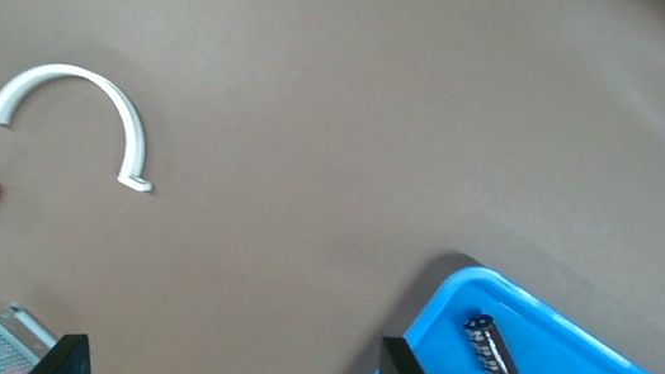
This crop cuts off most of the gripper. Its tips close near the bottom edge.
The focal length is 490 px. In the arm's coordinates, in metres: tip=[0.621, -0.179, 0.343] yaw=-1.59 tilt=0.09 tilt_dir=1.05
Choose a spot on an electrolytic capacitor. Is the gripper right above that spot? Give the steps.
Electrolytic capacitor: pixel (494, 356)
Where the gripper would land: (281, 222)
Offset right in the image ≈ 0.206 m
Offset up in the image ≈ -0.131 m
Image right, in the arm's axes = (cos(yaw), sin(yaw)) = (cos(-1.59), sin(-1.59)) = (-0.019, -1.000)
Image up, in the arm's axes = (-sin(yaw), cos(yaw)) = (1.000, -0.019)
Move = offset right × image right + offset up × image up = 0.206 × (-0.019, -1.000) + (-0.131) × (1.000, -0.019) = (-0.135, -0.204) m
Goal = tip + move = (0.621, -0.179) + (-0.135, -0.204) = (0.486, -0.383) m
Length of the move = √((-0.135)² + (-0.204)²) = 0.245 m
Lined up (within 0.02 m)? 0.245 ≥ 0.02, so no
